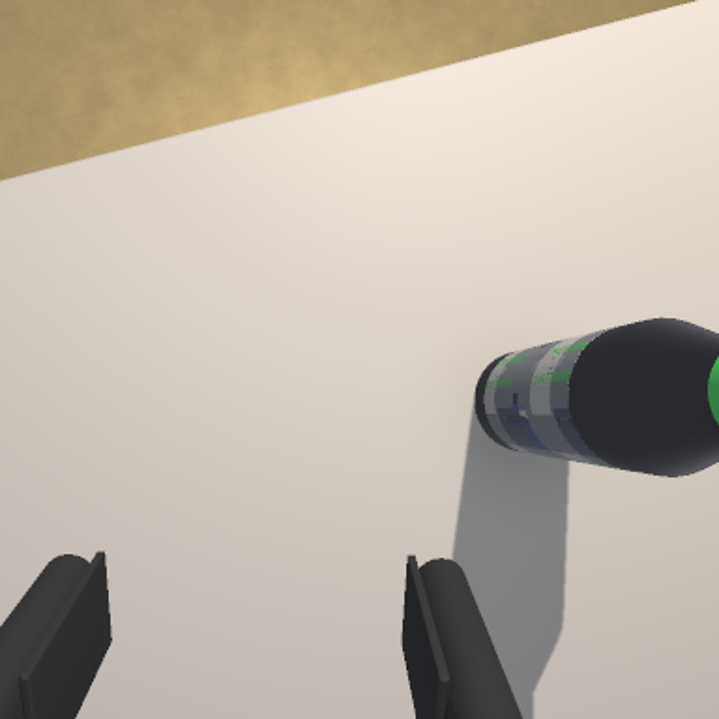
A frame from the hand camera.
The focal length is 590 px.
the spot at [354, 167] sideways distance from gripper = 0.032 m to the right.
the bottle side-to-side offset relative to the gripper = 0.110 m to the right.
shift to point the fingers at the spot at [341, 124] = 0.026 m to the right, 0.116 m up.
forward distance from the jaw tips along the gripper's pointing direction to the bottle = 0.061 m.
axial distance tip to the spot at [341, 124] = 0.229 m.
